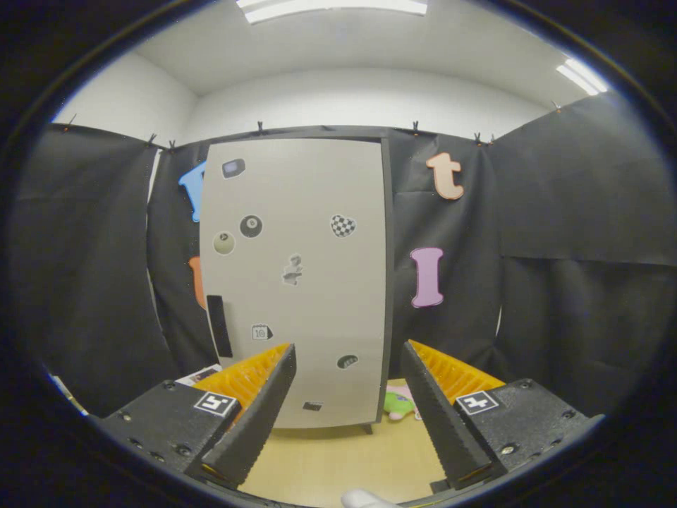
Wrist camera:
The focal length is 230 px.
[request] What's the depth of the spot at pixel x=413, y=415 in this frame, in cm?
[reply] 57.5 centimeters from the camera.
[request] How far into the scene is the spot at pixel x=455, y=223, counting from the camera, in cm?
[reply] It's 93.0 centimeters away.
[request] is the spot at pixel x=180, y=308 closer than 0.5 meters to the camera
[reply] No
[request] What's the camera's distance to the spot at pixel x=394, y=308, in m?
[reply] Roughly 0.935 meters from the viewpoint.
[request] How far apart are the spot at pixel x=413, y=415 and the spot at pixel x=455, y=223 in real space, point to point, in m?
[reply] It's about 0.938 meters.
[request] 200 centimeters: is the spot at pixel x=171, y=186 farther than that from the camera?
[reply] No
